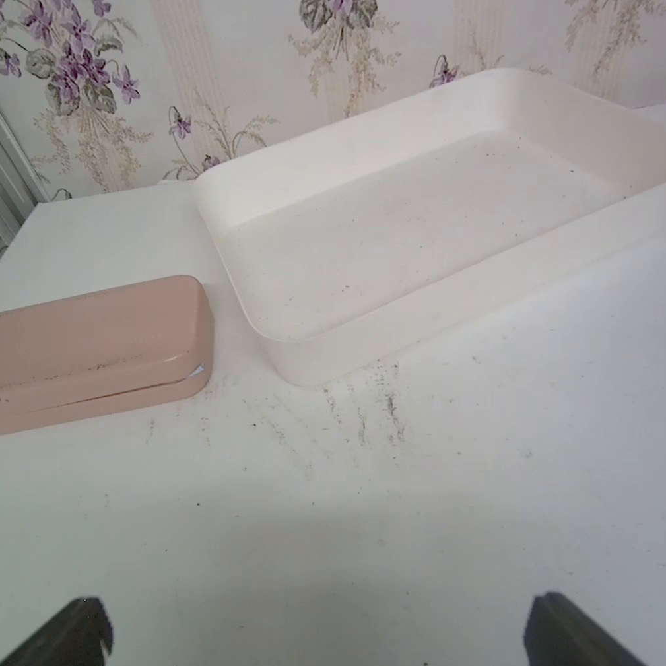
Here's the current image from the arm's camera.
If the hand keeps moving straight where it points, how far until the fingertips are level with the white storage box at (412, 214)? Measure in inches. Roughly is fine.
10 in
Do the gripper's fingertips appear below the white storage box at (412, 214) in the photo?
yes
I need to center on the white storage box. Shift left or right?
right
